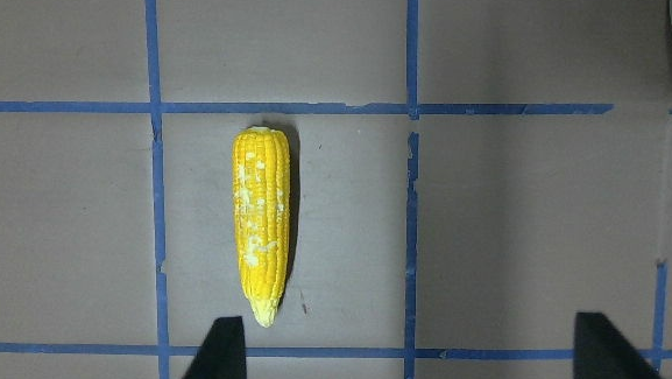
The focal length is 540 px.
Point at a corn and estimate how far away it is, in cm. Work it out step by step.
Pixel: (260, 148)
Edge pixels: (259, 127), (265, 326)
Apparent size = √((265 - 259)² + (326 - 127)²) = 199 px
Physical size ≈ 18.7 cm
Depth = focal length · physical size / apparent size = 540 · 18.7 / 199 = 50.7 cm
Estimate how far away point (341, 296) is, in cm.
51.6
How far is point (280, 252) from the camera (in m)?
0.485
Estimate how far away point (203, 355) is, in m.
0.125
